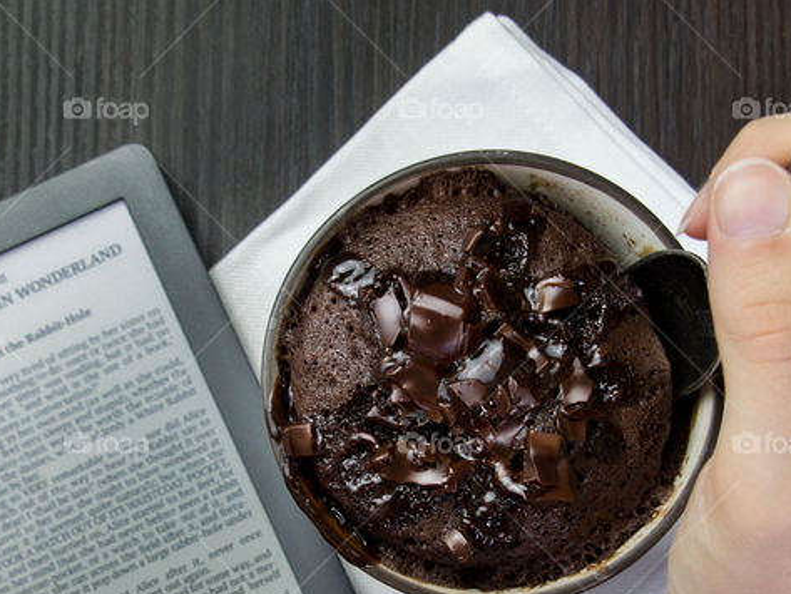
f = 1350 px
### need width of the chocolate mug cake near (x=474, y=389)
9.5cm

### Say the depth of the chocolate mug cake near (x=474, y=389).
29.0cm

